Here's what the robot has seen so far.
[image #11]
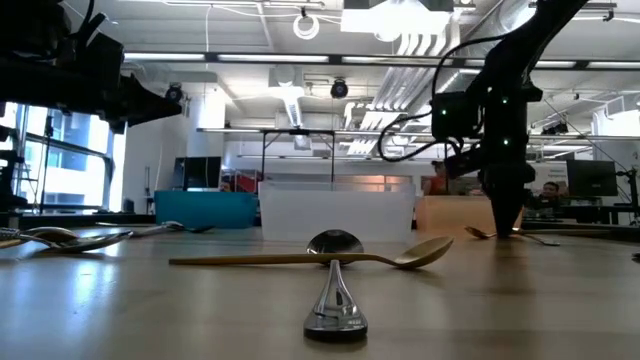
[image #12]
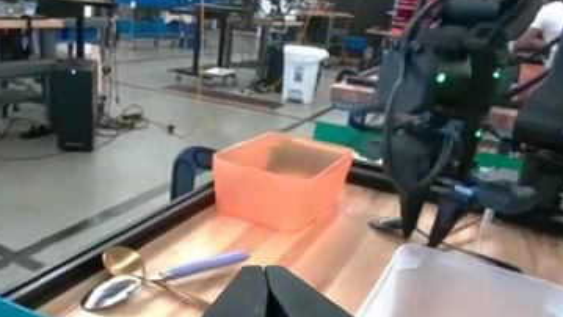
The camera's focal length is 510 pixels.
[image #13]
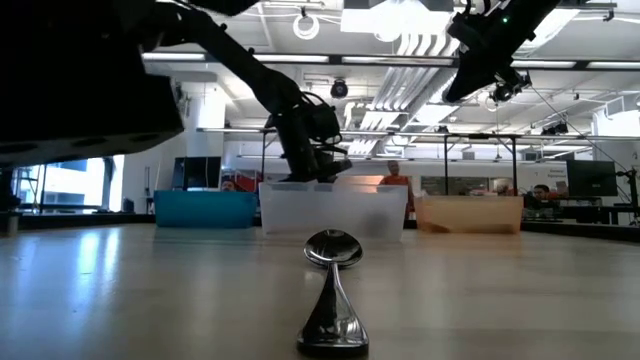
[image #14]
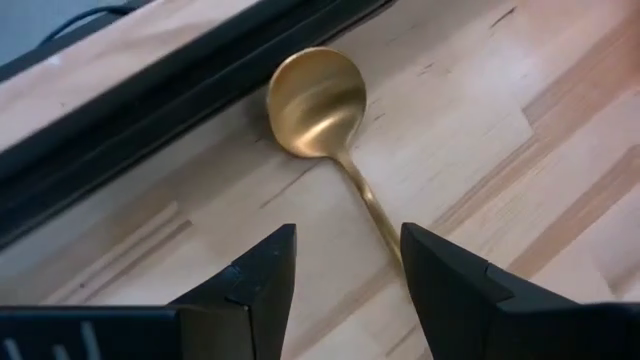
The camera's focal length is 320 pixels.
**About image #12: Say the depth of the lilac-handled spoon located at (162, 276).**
44.1 cm

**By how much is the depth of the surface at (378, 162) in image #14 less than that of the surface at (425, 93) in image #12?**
34.6 cm

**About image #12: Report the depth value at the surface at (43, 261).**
207.0 cm

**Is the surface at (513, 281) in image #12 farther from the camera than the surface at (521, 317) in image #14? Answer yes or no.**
Yes

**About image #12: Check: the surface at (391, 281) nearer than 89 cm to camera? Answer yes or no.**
Yes

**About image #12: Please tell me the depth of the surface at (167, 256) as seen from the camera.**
48.7 cm

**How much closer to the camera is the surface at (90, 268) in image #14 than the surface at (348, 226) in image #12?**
51.4 cm

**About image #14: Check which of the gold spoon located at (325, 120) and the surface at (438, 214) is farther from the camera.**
The surface at (438, 214)

